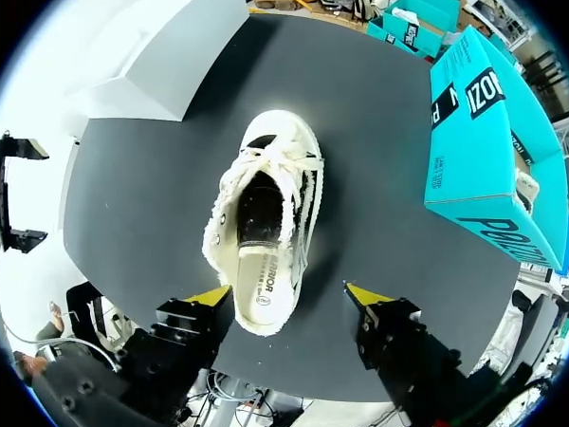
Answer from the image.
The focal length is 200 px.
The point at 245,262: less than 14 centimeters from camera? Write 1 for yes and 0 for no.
0

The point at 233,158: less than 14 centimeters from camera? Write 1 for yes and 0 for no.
0

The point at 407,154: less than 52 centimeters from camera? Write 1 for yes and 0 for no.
1

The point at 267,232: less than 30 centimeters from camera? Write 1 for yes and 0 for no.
1

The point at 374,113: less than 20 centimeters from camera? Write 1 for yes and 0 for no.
0

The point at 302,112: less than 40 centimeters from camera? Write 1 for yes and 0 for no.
1

